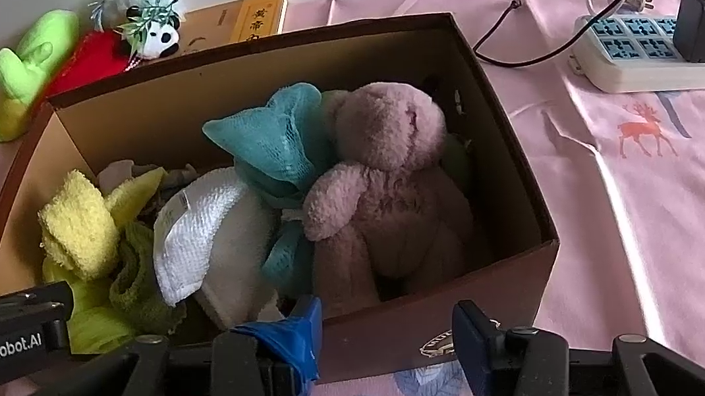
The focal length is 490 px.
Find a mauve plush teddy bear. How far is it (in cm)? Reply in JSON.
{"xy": [385, 212], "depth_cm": 25.8}
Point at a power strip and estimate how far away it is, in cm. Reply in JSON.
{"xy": [627, 51], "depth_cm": 41.7}
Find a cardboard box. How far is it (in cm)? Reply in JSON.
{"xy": [147, 114], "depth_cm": 34.6}
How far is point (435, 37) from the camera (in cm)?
34.3
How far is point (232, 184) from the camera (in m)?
0.277
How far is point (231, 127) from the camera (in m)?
0.249
